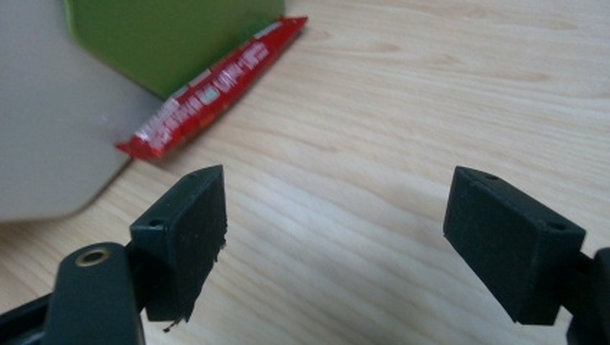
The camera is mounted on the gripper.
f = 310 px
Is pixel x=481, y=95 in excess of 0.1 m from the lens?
Yes.
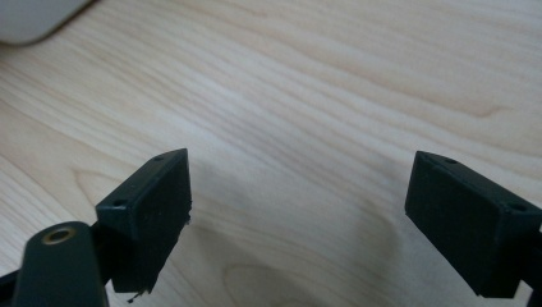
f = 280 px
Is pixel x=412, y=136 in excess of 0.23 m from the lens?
No.
